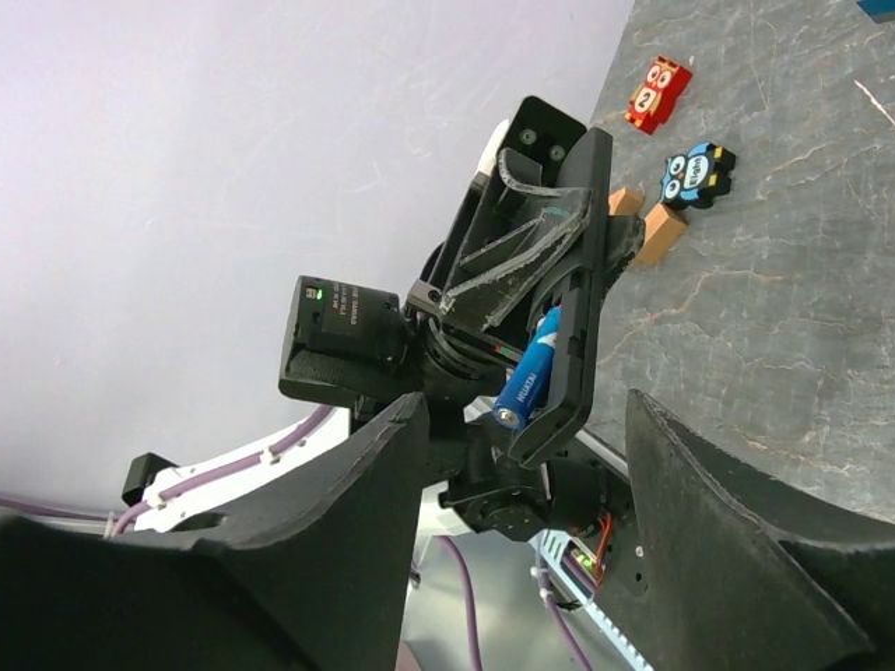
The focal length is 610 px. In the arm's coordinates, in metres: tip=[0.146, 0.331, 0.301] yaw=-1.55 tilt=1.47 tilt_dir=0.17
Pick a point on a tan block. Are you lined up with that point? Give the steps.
Tan block: at (663, 222)
Going straight down, the gripper lands at: (582, 421)
Error right in the image ≈ -0.159 m (measured parallel to the ground, though from here the point appears right of the landing spot)
Error up in the image ≈ 0.288 m
Image right, in the arm's axes = (cos(yaw), sin(yaw)) = (cos(-1.55), sin(-1.55)) = (0.021, -1.000)
Image up, in the arm's axes = (-sin(yaw), cos(yaw)) = (1.000, 0.021)
Move = error right · image right + error up · image up = -0.159 · (0.021, -1.000) + 0.288 · (1.000, 0.021) = (0.285, 0.165) m
Target = tip + move = (0.146, 0.331) + (0.285, 0.165) = (0.431, 0.496) m
Distance to move = √(0.285² + 0.165²) = 0.329 m
Lined up (within 0.02 m)? 0.329 ≥ 0.02, so no
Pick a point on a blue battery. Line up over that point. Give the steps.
Blue battery: at (523, 390)
Going straight down, the gripper lands at: (582, 421)
Error right in the image ≈ -0.014 m
Error up in the image ≈ 0.011 m
Image right, in the arm's axes = (cos(yaw), sin(yaw)) = (cos(-1.55), sin(-1.55)) = (0.021, -1.000)
Image up, in the arm's axes = (-sin(yaw), cos(yaw)) = (1.000, 0.021)
Move = error right · image right + error up · image up = -0.014 · (0.021, -1.000) + 0.011 · (1.000, 0.021) = (0.011, 0.014) m
Target = tip + move = (0.146, 0.331) + (0.011, 0.014) = (0.157, 0.345) m
Distance to move = √(0.011² + 0.014²) = 0.018 m
Lined up before the move (within 0.02 m)? 0.018 < 0.02, so yes
